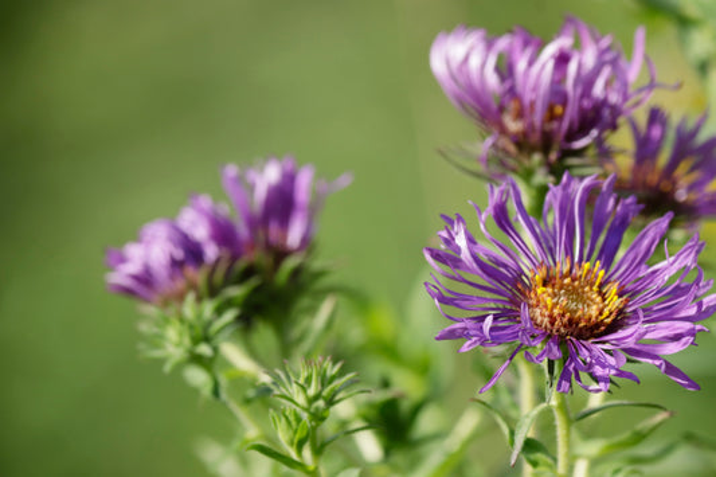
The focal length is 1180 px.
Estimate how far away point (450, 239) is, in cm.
15.6
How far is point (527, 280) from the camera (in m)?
0.171
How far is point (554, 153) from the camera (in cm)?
17.9
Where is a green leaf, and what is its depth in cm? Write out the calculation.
Position in the image: (623, 438)
Edge pixels: (579, 456), (672, 415)
Size in pixels = sqrt((672 - 579)^2 + (456 - 415)^2) = 102 px
True size ≈ 1.4 cm
Depth = focal length * true size / size in pixels = 1180 * 1.4 / 102 = 16.2 cm
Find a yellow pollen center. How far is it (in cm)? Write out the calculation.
Position in the image: (574, 300)
Edge pixels: (523, 290), (623, 308)
Size in pixels = sqrt((623 - 523)^2 + (308 - 290)^2) = 102 px
True size ≈ 1.4 cm
Depth = focal length * true size / size in pixels = 1180 * 1.4 / 102 = 16.2 cm
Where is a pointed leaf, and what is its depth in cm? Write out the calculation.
Position in the image: (614, 405)
Edge pixels: (575, 415), (665, 407)
Size in pixels = sqrt((665 - 575)^2 + (415 - 407)^2) = 90 px
True size ≈ 1.2 cm
Depth = focal length * true size / size in pixels = 1180 * 1.2 / 90 = 15.7 cm
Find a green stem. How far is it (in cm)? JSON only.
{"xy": [242, 417], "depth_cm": 18.0}
